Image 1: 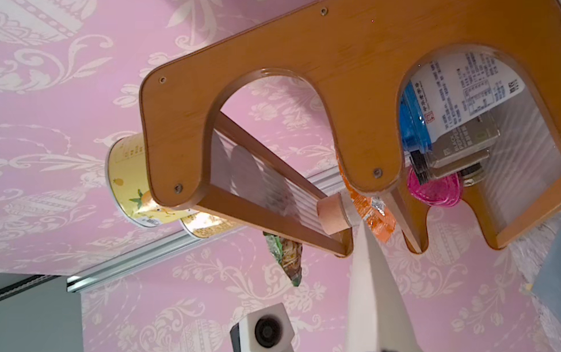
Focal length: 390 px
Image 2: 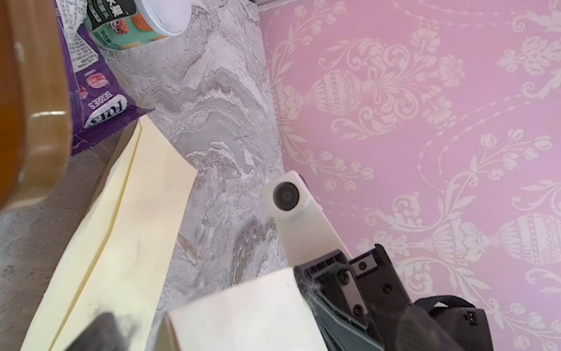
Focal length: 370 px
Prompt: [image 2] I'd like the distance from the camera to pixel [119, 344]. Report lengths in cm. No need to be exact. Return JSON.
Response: {"answer_cm": 10}

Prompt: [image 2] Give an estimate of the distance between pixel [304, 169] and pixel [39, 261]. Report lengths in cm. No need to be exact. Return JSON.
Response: {"answer_cm": 55}

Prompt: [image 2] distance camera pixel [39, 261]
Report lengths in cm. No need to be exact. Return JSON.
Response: {"answer_cm": 25}

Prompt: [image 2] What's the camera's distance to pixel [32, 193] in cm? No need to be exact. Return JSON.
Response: {"answer_cm": 8}

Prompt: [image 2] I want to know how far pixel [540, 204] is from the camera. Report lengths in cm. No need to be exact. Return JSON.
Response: {"answer_cm": 64}

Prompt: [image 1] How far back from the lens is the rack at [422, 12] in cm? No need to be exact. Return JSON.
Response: {"answer_cm": 26}

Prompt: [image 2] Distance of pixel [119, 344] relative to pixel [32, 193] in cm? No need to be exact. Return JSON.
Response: {"answer_cm": 5}

